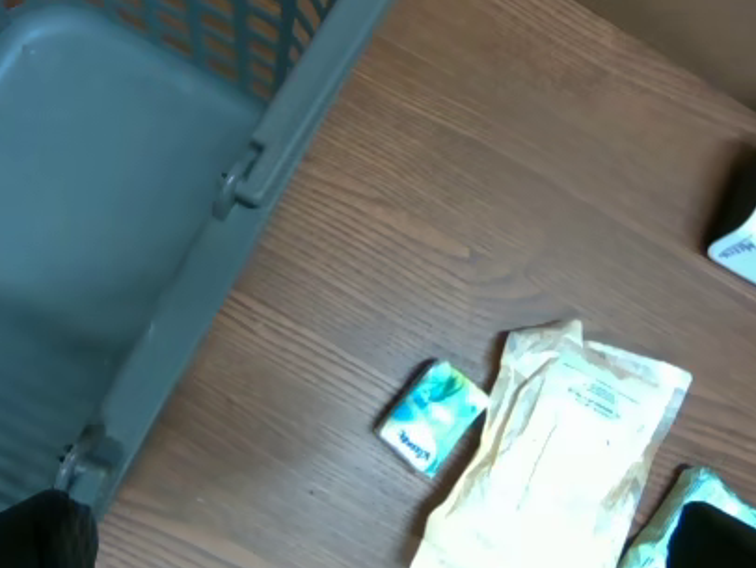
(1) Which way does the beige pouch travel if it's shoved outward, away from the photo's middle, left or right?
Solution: right
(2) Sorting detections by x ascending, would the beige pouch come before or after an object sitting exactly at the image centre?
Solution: after
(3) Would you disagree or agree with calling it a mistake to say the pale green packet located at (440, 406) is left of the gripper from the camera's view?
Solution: agree
